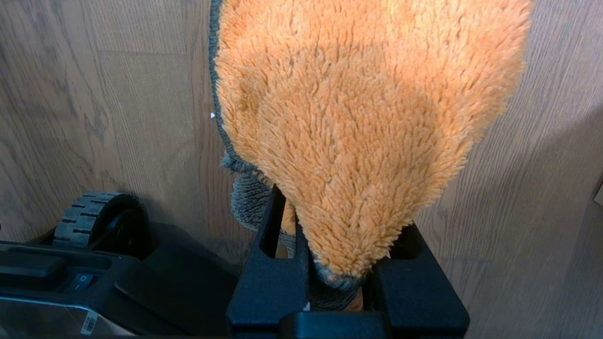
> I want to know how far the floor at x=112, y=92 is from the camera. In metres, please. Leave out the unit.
0.457
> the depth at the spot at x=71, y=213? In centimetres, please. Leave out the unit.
43.7
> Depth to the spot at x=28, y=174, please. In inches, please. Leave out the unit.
20.9
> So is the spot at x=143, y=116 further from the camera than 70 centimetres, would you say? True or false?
False.
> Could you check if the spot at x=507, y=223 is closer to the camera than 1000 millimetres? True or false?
True.
